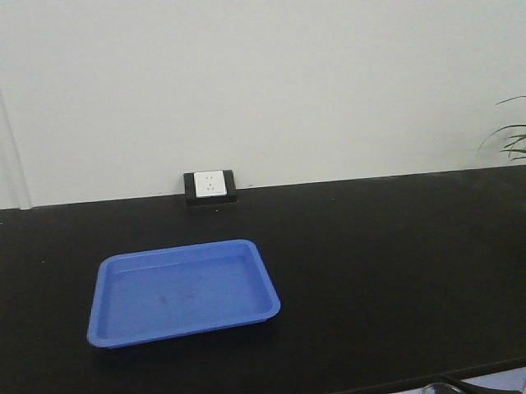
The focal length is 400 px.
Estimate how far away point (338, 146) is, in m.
1.237
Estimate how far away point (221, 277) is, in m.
0.860
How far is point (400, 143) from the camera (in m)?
1.292
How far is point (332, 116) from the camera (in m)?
1.193
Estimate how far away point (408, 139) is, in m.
1.299
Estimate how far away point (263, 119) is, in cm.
115.4
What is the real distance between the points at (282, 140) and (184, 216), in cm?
36.0
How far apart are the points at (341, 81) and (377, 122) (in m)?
0.182
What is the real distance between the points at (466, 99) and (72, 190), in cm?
121.7
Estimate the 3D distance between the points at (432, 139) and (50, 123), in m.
1.137
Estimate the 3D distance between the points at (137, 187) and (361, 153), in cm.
68.0
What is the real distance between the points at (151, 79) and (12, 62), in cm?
31.2
